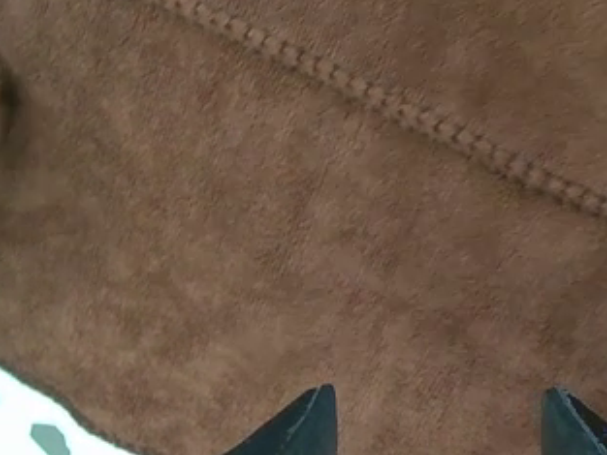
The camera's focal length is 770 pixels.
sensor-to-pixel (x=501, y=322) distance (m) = 0.183
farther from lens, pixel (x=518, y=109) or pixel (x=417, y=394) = pixel (x=417, y=394)
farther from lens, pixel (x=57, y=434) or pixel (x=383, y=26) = pixel (x=57, y=434)
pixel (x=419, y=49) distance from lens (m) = 0.173
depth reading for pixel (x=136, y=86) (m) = 0.212
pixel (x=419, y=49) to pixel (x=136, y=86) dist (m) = 0.078
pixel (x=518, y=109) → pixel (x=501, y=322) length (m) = 0.052
